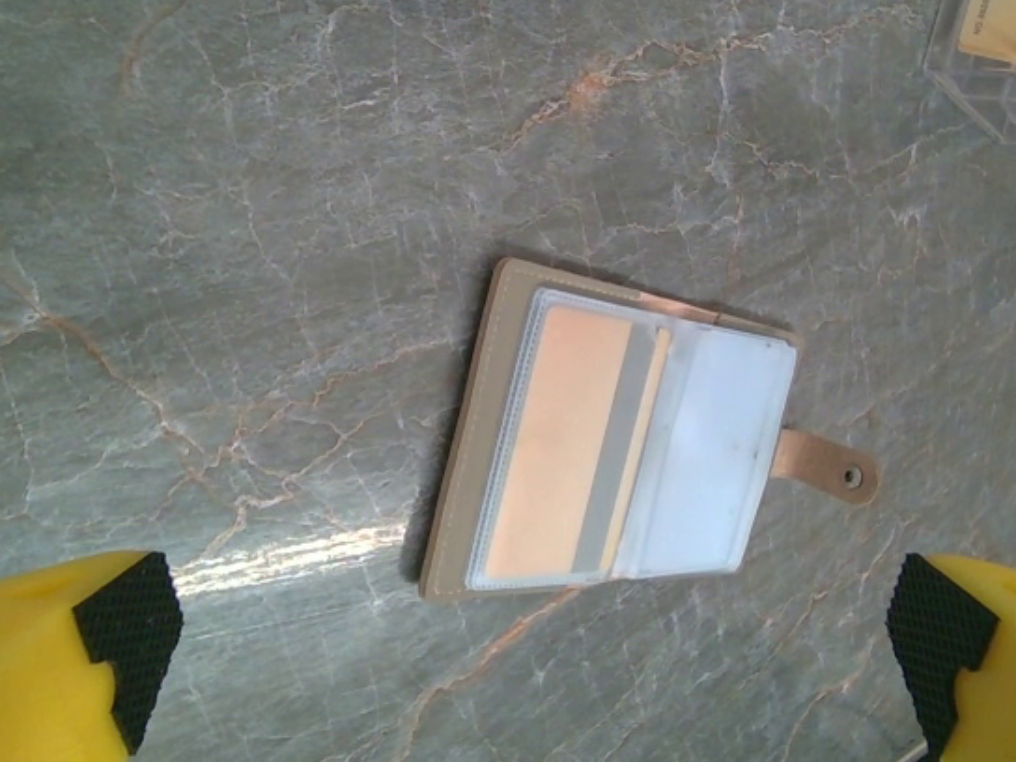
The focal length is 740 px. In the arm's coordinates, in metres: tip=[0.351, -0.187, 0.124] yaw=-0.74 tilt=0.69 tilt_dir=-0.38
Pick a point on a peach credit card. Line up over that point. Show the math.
Peach credit card: pixel (561, 445)
Where the gripper would land: (258, 381)
Error right in the image ~ 0.087 m
Error up in the image ~ -0.037 m
Image right, in the arm's axes = (cos(yaw), sin(yaw)) = (cos(-0.74), sin(-0.74)) = (0.738, -0.674)
Image up, in the arm's axes = (-sin(yaw), cos(yaw)) = (0.674, 0.738)
Move = error right * image right + error up * image up = 0.087 * (0.738, -0.674) + (-0.037) * (0.674, 0.738) = (0.039, -0.086) m
Target = tip + move = (0.351, -0.187) + (0.039, -0.086) = (0.390, -0.273) m
Distance to move = sqrt(0.039**2 + (-0.086)**2) = 0.094 m
Lined up before the move (within 0.02 m)? 0.094 >= 0.02, so no
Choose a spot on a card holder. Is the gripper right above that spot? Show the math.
Card holder: pixel (617, 436)
Where the gripper would land: (258, 381)
Error right in the image ~ 0.110 m
Error up in the image ~ -0.039 m
Image right, in the arm's axes = (cos(yaw), sin(yaw)) = (cos(-0.74), sin(-0.74)) = (0.738, -0.674)
Image up, in the arm's axes = (-sin(yaw), cos(yaw)) = (0.674, 0.738)
Move = error right * image right + error up * image up = 0.110 * (0.738, -0.674) + (-0.039) * (0.674, 0.738) = (0.055, -0.103) m
Target = tip + move = (0.351, -0.187) + (0.055, -0.103) = (0.406, -0.290) m
Distance to move = sqrt(0.055**2 + (-0.103)**2) = 0.117 m
Lined up (within 0.02 m)? 0.117 >= 0.02, so no
